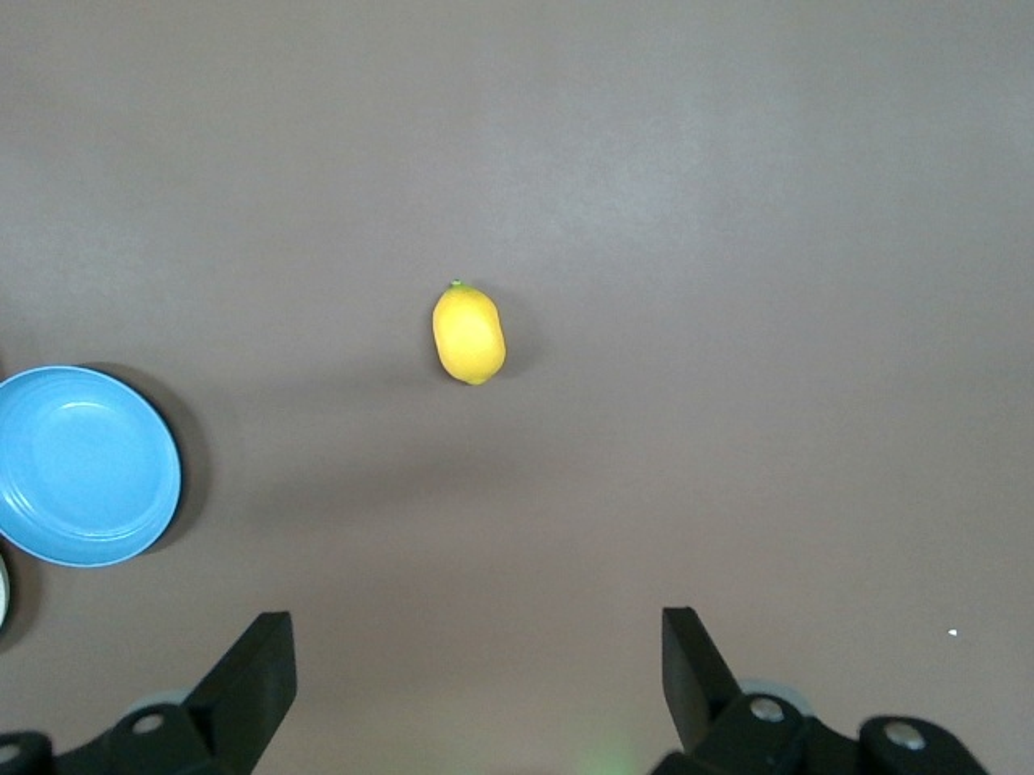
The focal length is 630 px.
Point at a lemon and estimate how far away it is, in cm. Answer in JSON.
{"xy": [467, 331], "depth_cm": 53.4}
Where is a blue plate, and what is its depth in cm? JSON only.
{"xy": [81, 467], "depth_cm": 59.9}
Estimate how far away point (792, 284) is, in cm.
58.1
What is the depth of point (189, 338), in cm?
58.7
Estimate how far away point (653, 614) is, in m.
0.642
